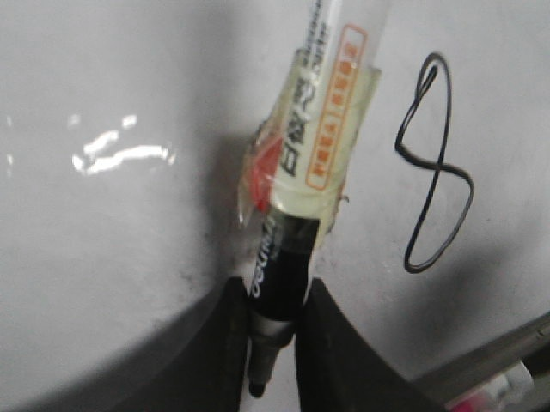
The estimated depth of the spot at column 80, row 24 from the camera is 9.6 cm.
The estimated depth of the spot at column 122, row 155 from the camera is 10.6 cm.
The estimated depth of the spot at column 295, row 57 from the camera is 8.6 cm.
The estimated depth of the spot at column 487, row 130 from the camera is 20.0 cm.
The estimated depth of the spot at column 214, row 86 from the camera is 11.7 cm.
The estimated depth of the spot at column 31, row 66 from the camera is 9.2 cm.
